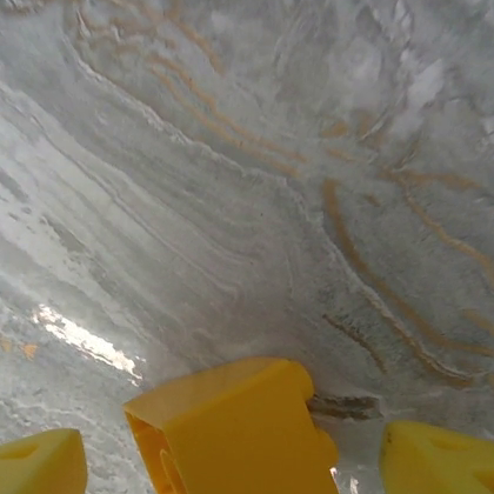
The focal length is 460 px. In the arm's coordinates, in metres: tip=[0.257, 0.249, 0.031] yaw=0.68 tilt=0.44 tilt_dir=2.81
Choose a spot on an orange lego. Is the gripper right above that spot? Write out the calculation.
Orange lego: pixel (238, 459)
Where the gripper would land: (232, 446)
Error right in the picture ≈ 0.002 m
Error up in the picture ≈ 0.001 m
Picture right, in the arm's axes = (cos(yaw), sin(yaw)) = (cos(0.68), sin(0.68)) = (0.778, 0.629)
Picture up, in the arm's axes = (-sin(yaw), cos(yaw)) = (-0.629, 0.778)
Move = error right × picture right + error up × picture up = 0.002 × (0.778, 0.629) + 0.001 × (-0.629, 0.778) = (0.001, 0.002) m
Goal = tip + move = (0.257, 0.249) + (0.001, 0.002) = (0.258, 0.251) m
Length of the move = √(0.001² + 0.002²) = 0.002 m
Lined up (within 0.02 m)? 0.002 < 0.02, so yes
